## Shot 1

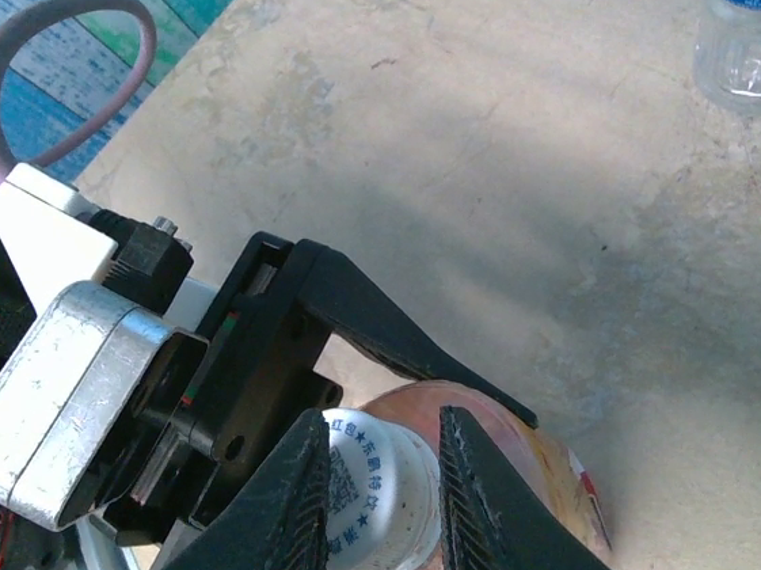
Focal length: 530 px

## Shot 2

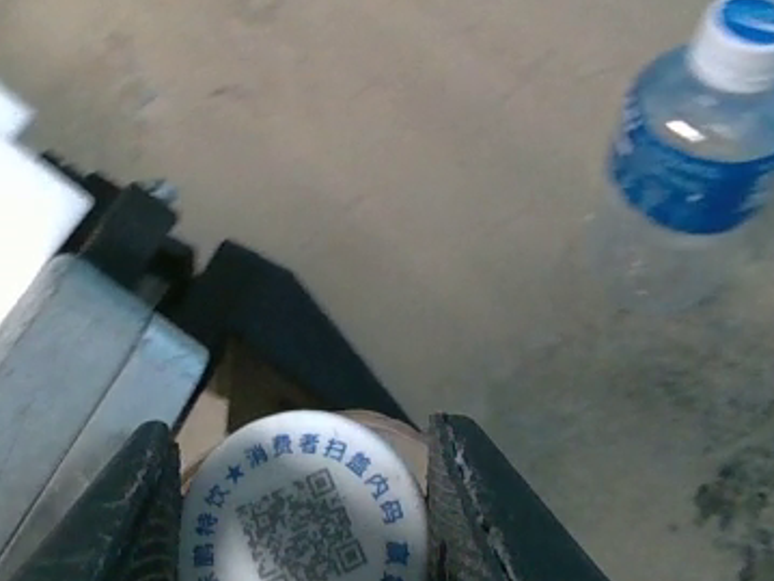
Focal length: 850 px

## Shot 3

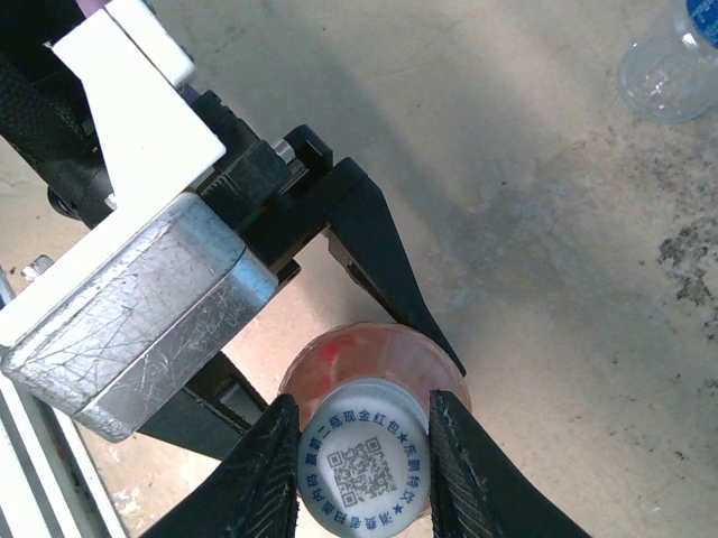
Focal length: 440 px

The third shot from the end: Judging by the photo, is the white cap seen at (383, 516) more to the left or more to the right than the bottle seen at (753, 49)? Left
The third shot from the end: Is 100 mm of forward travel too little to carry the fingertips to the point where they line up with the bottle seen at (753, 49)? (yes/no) Yes
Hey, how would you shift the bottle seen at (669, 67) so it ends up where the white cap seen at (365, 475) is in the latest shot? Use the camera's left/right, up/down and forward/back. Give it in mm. Left by 180 mm / down by 159 mm / back by 166 mm
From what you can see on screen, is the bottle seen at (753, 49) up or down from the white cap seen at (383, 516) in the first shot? Up
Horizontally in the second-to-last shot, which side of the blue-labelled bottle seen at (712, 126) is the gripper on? Left
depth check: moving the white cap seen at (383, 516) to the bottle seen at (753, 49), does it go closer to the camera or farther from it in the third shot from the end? Farther
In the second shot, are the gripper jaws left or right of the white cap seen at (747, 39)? Left
